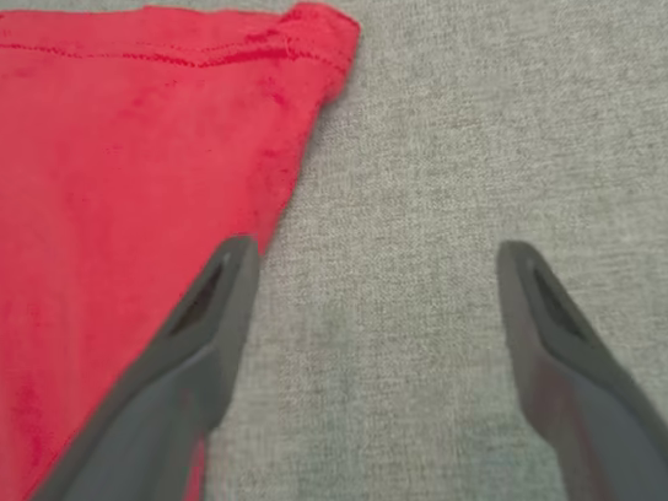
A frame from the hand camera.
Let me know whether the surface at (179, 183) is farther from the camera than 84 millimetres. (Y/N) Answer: Y
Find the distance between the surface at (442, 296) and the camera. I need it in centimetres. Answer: That's 15.2 centimetres.
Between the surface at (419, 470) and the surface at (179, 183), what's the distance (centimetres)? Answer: Best guess: 10.1 centimetres.
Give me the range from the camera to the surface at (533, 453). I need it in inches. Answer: 5.5 inches from the camera.
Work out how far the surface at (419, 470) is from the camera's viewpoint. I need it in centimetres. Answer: Somewhere near 14.5 centimetres.
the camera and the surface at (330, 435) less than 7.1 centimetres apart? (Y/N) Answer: N
